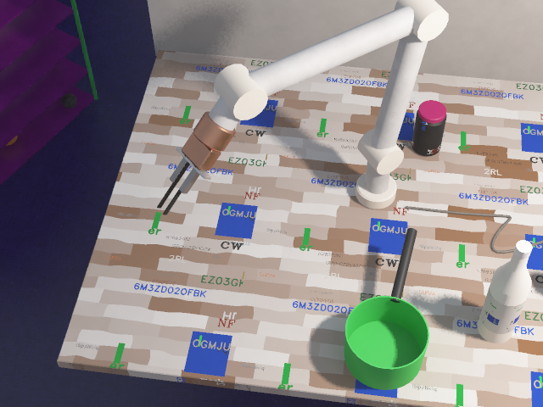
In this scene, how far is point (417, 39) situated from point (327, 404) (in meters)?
1.289

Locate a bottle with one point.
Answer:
[506,297]

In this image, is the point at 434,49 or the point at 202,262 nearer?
the point at 202,262

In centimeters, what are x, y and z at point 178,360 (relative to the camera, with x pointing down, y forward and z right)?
(33.2, 187.9, -19.6)

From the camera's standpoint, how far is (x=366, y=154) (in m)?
2.017

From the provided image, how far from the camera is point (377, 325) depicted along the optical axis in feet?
6.301

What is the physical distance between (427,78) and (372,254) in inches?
23.88

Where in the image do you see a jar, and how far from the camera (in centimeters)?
[428, 128], 213.8 centimeters

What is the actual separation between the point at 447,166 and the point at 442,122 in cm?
12.5

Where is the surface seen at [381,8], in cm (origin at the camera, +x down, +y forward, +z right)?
(-49.5, 225.7, 27.8)

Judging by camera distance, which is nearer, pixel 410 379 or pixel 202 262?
pixel 410 379

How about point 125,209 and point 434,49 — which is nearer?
point 125,209

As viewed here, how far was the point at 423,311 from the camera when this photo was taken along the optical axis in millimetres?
1944

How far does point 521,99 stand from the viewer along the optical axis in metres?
2.341

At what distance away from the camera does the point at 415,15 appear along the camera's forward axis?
5.641 feet

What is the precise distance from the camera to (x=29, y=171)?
3.240m

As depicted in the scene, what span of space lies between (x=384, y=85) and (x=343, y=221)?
47.6 cm

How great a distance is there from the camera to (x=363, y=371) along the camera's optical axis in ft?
5.901

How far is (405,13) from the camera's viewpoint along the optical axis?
1.720 m
